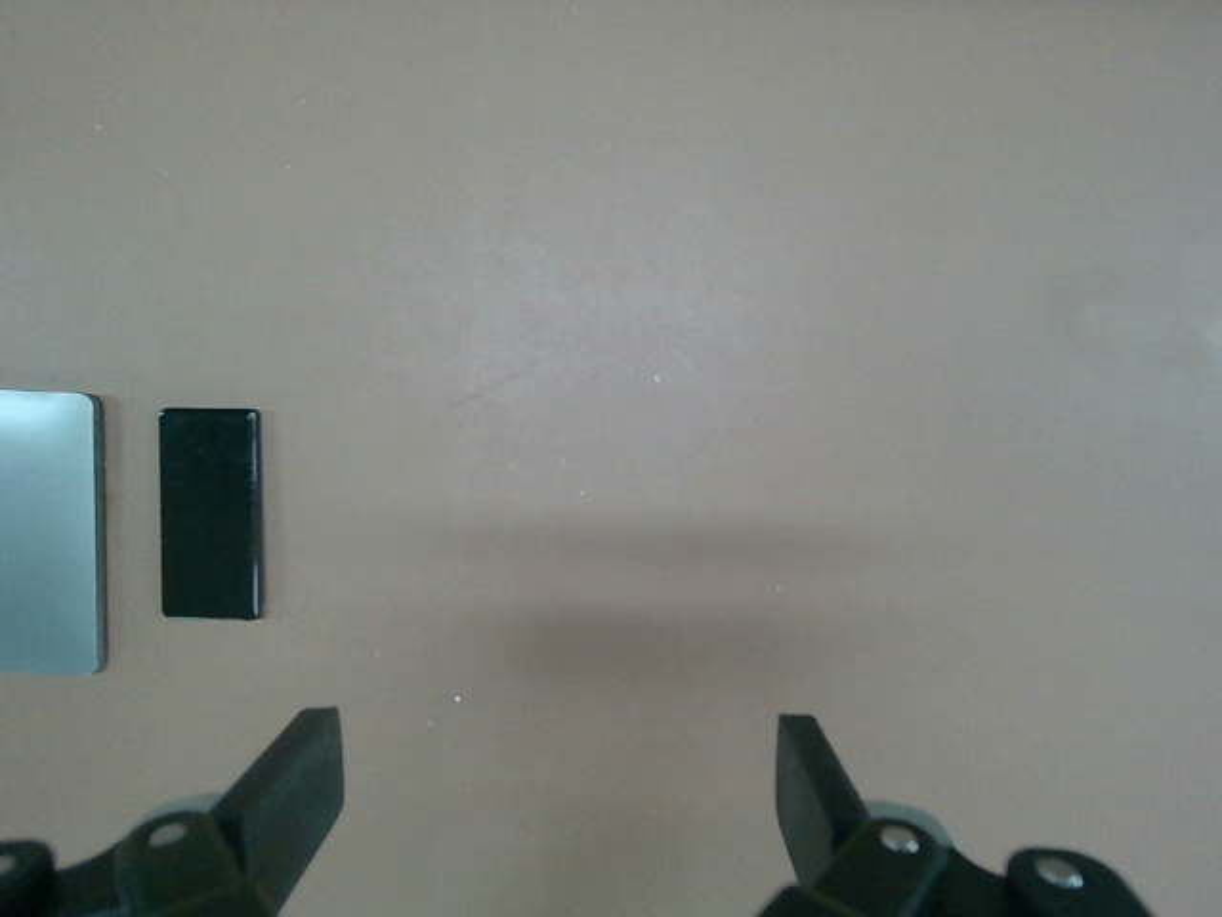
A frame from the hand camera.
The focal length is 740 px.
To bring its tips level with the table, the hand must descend 38.4 cm.
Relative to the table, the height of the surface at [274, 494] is 0.0 cm.
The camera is 54.3 cm above the table.
